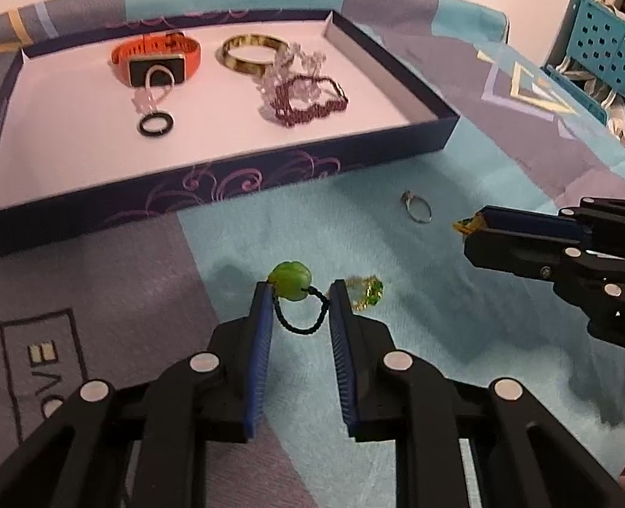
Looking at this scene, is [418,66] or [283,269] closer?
[283,269]

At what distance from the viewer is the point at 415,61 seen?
1.080ft

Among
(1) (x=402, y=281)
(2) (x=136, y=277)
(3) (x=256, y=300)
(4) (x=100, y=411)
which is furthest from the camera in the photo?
(1) (x=402, y=281)

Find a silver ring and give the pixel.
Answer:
[416, 207]

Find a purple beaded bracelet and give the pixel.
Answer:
(311, 104)

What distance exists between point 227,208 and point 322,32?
0.797ft

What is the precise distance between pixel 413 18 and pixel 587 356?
1.536 ft

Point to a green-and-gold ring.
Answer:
(368, 292)

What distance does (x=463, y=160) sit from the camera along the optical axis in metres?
0.250

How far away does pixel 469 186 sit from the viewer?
0.764 feet

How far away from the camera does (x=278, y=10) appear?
10.97 inches

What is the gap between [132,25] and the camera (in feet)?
0.747

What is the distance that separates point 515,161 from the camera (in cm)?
26.6

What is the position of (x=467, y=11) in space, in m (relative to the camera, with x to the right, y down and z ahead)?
(0.259, -0.377, 0.452)

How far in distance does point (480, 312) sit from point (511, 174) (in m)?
0.137

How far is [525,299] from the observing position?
189mm

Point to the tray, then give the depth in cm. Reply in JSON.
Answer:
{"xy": [237, 185], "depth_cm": 18.0}

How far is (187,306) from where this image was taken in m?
0.151

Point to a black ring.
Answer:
(157, 125)

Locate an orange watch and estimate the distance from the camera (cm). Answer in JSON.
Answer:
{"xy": [157, 57], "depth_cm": 20.8}

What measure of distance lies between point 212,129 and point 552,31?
34.55 inches

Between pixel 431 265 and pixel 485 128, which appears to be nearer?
pixel 431 265

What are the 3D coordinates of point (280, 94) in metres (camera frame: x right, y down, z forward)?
(-0.021, -0.106, 0.228)
